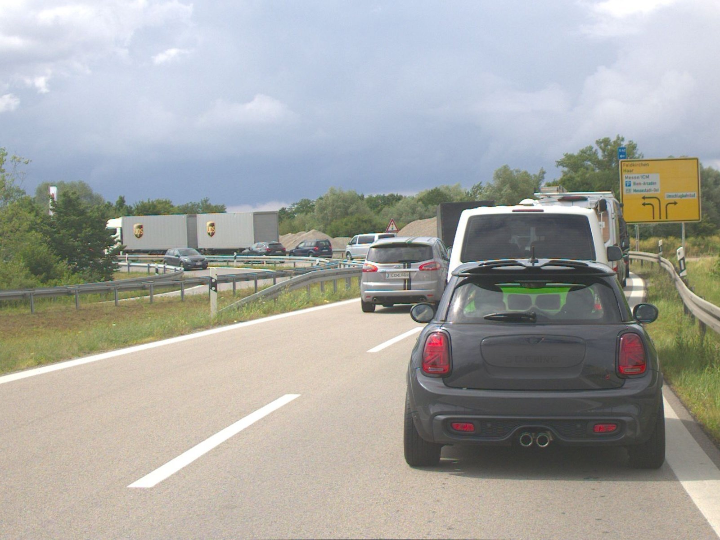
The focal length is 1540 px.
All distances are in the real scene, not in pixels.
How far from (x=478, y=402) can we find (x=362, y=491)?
98cm

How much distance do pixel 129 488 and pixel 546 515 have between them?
106 inches

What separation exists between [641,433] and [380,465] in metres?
1.81

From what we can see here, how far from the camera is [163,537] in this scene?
8126 mm

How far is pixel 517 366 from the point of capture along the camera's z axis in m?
9.98

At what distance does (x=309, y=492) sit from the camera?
31.4ft

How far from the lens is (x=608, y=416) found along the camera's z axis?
983 centimetres

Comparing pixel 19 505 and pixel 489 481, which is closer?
pixel 19 505

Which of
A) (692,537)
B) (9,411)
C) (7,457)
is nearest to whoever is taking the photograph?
(692,537)

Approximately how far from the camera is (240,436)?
40.3 ft

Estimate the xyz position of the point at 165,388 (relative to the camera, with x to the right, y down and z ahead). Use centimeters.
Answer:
(-208, 126, 1649)

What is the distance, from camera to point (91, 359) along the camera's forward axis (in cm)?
2048

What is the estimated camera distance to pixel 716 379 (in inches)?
622

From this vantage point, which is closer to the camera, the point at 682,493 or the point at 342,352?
the point at 682,493

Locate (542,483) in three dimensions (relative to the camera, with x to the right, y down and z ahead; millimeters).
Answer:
(1179, 1369, 9959)

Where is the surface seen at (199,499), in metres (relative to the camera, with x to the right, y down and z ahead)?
(-0.99, 1.40, 9.46)

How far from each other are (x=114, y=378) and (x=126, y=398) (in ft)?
7.37

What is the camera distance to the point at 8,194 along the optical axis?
261 feet

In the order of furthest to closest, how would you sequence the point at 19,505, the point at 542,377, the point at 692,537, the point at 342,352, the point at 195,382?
1. the point at 342,352
2. the point at 195,382
3. the point at 542,377
4. the point at 19,505
5. the point at 692,537

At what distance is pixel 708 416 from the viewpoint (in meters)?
13.4

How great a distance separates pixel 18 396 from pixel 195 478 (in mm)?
6181

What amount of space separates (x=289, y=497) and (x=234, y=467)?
1194mm

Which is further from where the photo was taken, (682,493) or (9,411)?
(9,411)
